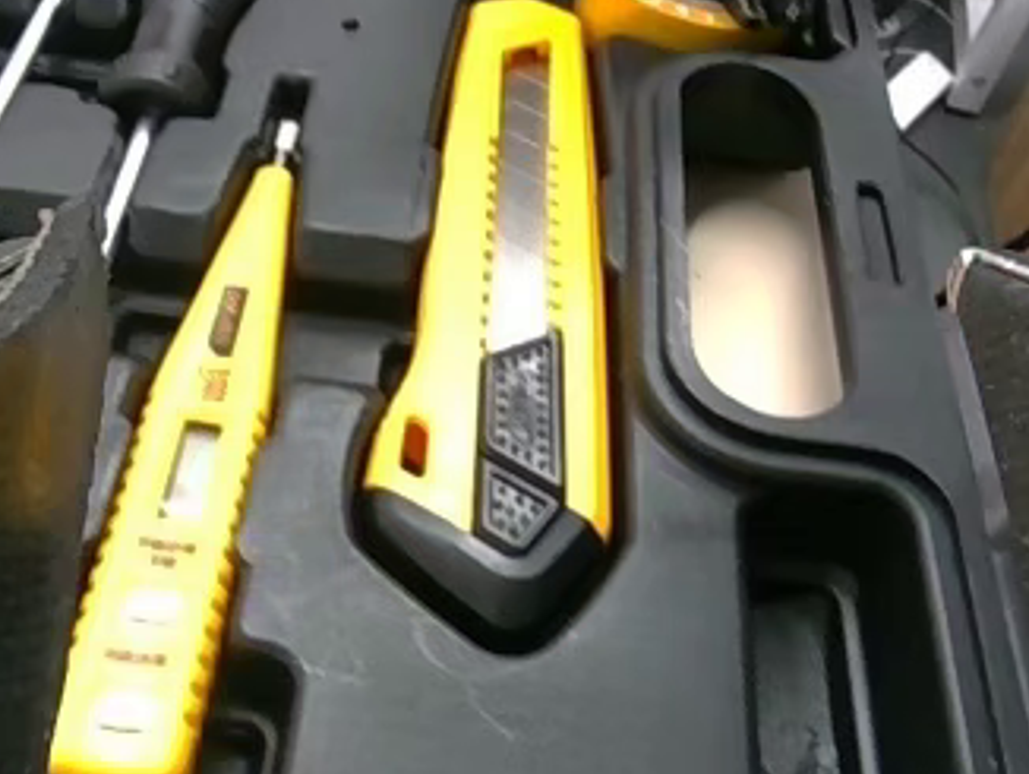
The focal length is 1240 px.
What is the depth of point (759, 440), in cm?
18.3
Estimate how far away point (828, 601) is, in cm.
18.8
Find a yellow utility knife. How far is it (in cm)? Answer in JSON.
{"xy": [487, 481], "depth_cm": 17.8}
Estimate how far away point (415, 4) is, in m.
0.25
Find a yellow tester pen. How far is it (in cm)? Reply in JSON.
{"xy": [156, 608], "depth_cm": 16.7}
